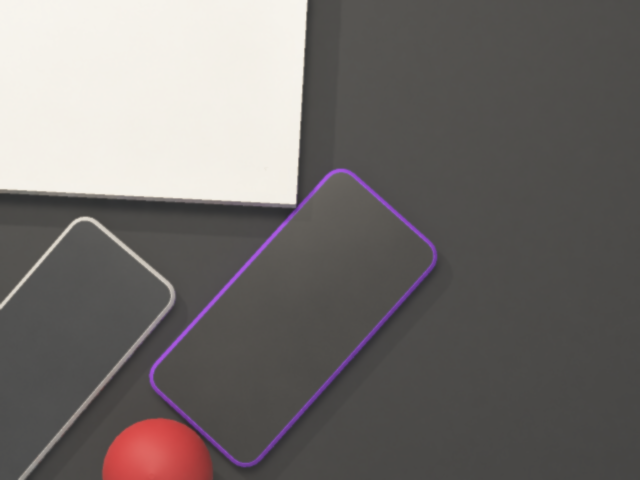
(1) What's the camera depth reading for the phone located at (293, 317)? I need it in centimeters. Return JSON.
Solution: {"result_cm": 78.8}
(2) How far do you reckon the phone located at (293, 317) is from pixel (72, 154)? I need it in centimeters. Return JSON.
Solution: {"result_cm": 15.1}
(3) Tell me the distance between pixel (63, 426) and pixel (114, 269). I need it in centimeters. Return JSON.
Solution: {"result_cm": 8.8}
(4) What's the distance from my viewpoint to pixel (9, 437)? I need it in centimeters. Return JSON.
Solution: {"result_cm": 78.1}
(5) How far back from the lens is pixel (225, 29)? I need it in centimeters. Return JSON.
Solution: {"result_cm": 81.1}
(6) Estimate the camera's range to pixel (84, 34). I need it in centimeters. Return JSON.
Solution: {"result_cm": 81.1}
(7) What's the distance from my viewpoint to pixel (63, 426)? I need it in centimeters. Return JSON.
Solution: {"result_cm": 78.1}
